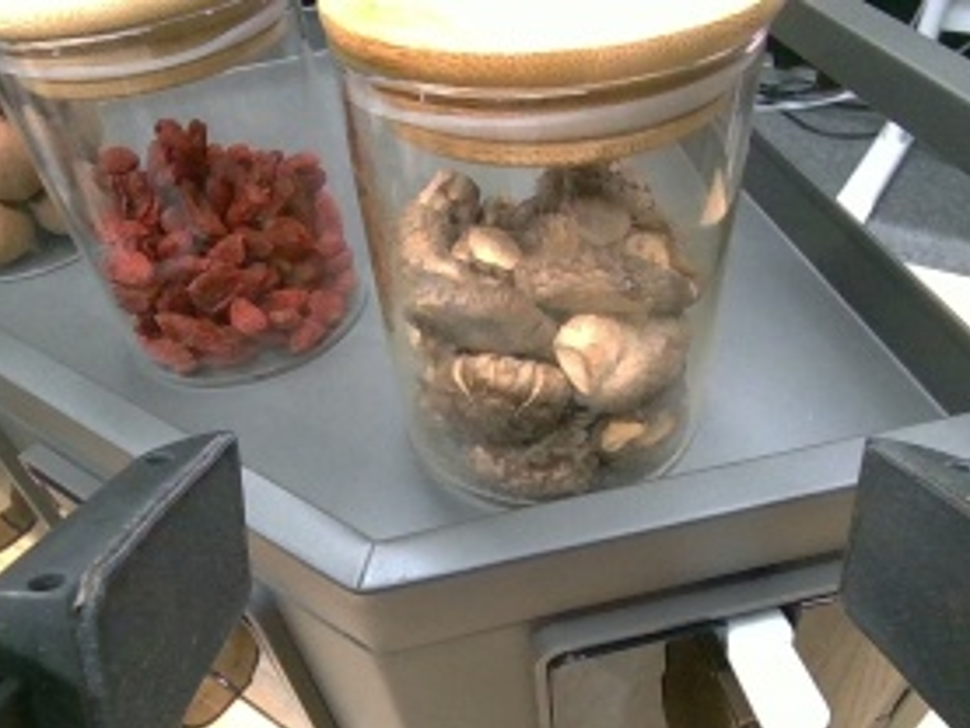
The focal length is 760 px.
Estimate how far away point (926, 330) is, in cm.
16.1
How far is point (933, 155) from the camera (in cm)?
162.1
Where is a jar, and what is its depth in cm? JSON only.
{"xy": [166, 96], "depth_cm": 13.9}
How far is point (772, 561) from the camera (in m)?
0.136
